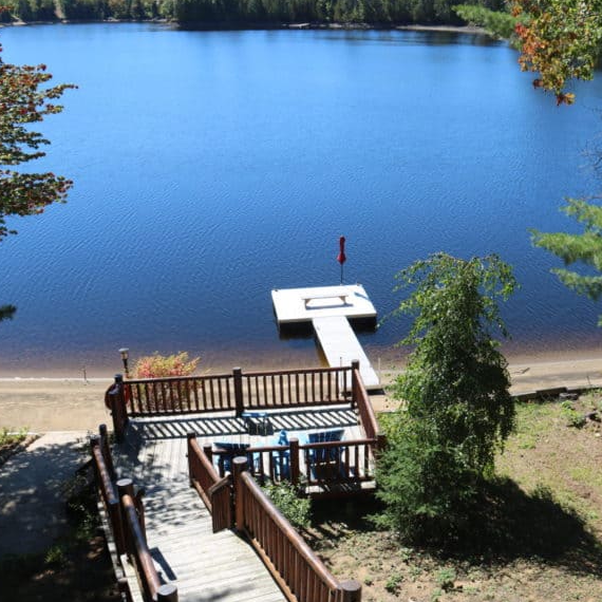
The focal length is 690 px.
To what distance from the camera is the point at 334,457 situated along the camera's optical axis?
9772 mm

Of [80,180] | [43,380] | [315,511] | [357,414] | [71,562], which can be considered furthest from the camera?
[80,180]

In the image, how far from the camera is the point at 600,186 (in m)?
30.3

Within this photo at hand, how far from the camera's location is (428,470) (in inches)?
324

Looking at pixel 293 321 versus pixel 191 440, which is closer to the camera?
pixel 191 440

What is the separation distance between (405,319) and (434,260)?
13.6 metres

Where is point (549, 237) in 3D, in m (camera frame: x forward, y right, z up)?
(11.26, 4.05, 1.04)

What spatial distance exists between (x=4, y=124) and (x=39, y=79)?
4.63 feet

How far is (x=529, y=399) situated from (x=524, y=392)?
0.22m

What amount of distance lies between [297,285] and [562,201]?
14226mm

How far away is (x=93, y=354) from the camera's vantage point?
818 inches

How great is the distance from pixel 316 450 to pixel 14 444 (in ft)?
19.3

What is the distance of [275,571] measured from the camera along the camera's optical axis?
639cm

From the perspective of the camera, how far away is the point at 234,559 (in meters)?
6.94

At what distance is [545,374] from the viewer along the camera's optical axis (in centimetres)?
1741

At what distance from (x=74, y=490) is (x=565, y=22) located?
9.12 metres

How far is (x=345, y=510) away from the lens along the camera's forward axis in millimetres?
9649

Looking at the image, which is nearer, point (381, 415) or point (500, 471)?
point (500, 471)

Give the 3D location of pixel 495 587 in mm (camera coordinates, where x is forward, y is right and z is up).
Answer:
(7251, 2041, -3002)

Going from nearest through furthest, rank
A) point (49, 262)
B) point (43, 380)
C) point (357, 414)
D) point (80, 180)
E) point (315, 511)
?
point (315, 511) → point (357, 414) → point (43, 380) → point (49, 262) → point (80, 180)

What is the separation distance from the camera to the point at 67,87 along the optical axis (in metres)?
13.6

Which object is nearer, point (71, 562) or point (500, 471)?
point (71, 562)

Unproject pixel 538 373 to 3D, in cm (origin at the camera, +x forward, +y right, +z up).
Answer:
(1760, 604, -184)
